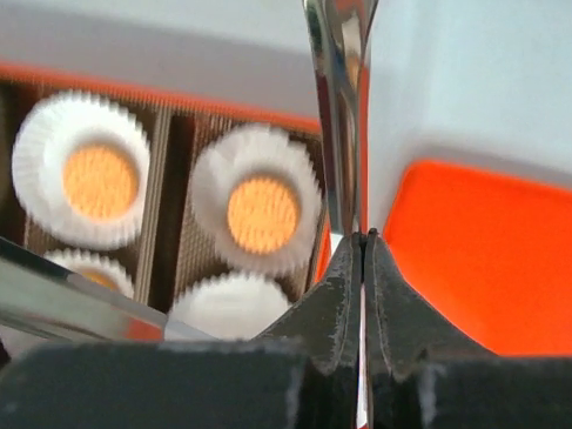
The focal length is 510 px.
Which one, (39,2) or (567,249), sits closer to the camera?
(567,249)

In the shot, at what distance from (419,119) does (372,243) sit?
212mm

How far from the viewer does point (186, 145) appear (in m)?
0.324

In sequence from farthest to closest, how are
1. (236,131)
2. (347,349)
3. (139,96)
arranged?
(236,131) → (139,96) → (347,349)

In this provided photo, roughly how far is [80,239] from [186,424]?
0.349 meters

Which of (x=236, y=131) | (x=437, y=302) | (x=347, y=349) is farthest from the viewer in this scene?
(x=437, y=302)

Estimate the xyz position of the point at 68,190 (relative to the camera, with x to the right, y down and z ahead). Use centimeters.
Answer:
(-13.9, -1.6, 35.5)

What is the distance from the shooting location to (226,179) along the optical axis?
338 millimetres

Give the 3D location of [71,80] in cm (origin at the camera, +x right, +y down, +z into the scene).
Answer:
(-11.9, -7.6, 30.3)

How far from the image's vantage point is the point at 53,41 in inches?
13.83

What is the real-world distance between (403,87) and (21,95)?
0.771 feet

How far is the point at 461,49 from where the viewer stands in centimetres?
30.9

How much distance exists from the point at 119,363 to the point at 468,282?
1.093ft

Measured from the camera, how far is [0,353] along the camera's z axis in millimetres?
366

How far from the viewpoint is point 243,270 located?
341mm

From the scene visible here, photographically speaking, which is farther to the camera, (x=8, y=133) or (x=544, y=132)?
(x=8, y=133)

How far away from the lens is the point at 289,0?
32.1 centimetres

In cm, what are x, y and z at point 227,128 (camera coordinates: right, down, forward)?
(-3.5, -5.3, 32.0)

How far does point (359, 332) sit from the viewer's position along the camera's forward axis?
82 mm

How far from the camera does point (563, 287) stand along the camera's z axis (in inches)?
12.88

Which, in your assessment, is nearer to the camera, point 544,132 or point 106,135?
point 544,132

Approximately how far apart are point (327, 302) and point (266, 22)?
0.271m

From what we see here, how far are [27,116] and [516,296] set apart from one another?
340mm
